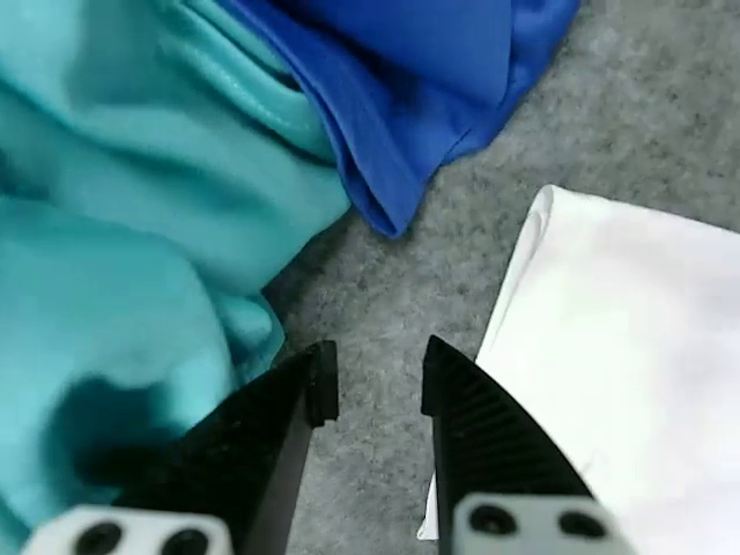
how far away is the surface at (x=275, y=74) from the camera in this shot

4.5 inches

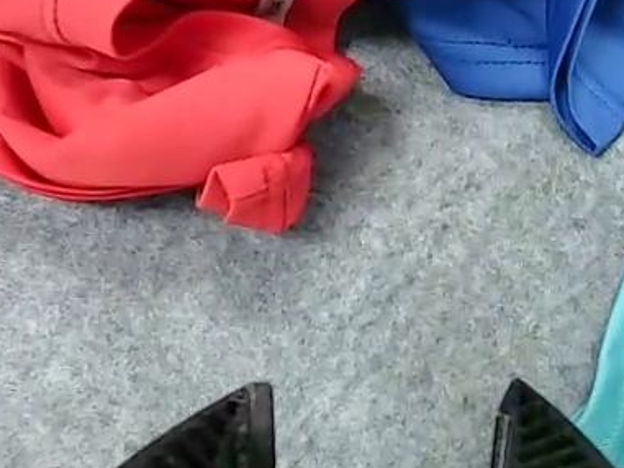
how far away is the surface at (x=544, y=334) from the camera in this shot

9.4 inches

